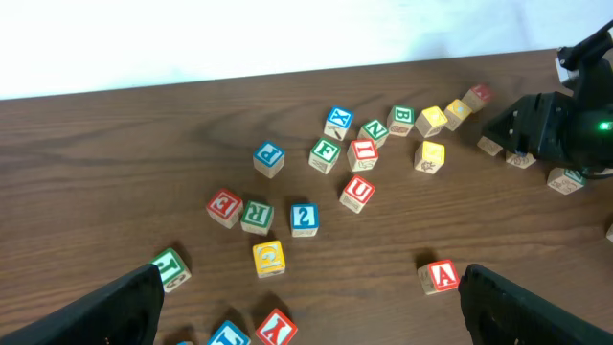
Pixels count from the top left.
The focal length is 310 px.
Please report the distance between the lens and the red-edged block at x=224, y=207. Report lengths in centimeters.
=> 35.0cm
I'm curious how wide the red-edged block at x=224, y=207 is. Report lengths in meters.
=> 0.037m
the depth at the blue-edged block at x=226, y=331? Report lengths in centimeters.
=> 29.2cm
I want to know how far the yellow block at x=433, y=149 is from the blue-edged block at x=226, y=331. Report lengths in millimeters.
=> 328mm
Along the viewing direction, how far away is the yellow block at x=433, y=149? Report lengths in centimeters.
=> 41.6cm
